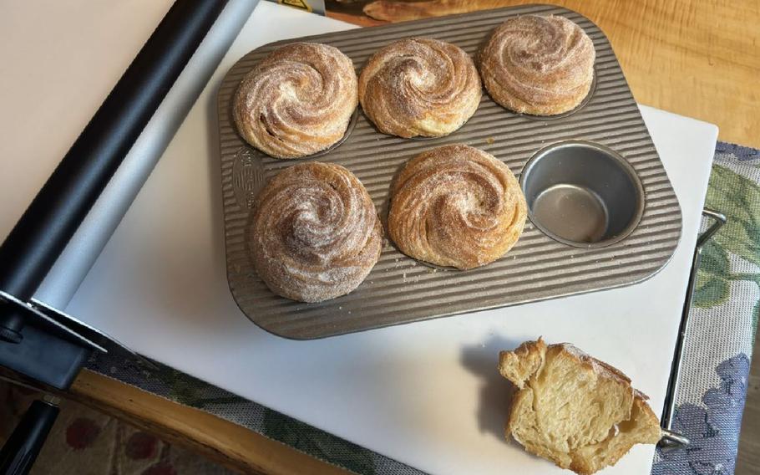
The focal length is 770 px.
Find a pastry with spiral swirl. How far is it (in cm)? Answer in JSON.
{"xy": [315, 232], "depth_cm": 41.2}
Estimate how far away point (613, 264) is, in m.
0.424
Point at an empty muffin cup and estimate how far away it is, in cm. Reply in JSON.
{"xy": [582, 193], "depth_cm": 48.7}
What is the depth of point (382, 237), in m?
0.431
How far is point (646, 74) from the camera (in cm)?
54.9
